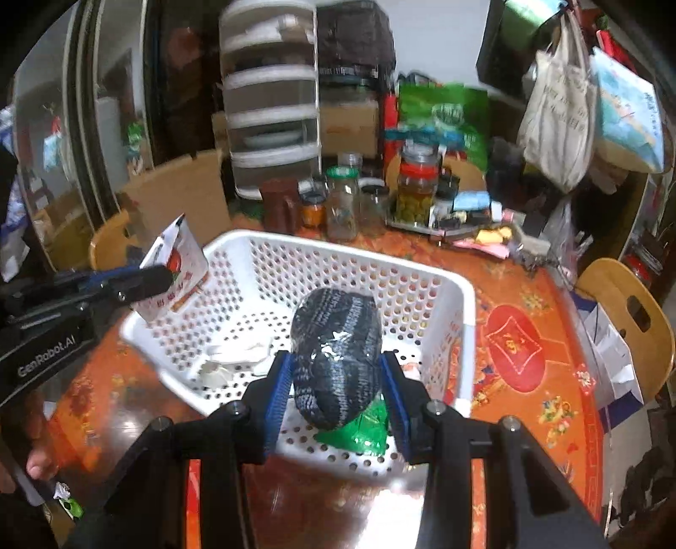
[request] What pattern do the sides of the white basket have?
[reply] The sides are covered in rows of small holes.
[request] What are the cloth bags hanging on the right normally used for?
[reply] Carrying shopping or belongings
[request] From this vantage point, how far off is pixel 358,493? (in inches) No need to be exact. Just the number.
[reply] 8
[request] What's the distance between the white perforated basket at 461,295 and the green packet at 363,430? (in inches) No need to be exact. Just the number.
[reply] 6
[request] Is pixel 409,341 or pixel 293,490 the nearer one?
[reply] pixel 293,490
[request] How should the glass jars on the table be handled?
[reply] Grip them gently but firmly and keep them upright, since glass can break if dropped.
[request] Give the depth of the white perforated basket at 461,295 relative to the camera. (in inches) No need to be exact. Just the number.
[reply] 9
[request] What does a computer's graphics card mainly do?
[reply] Renders images for the display
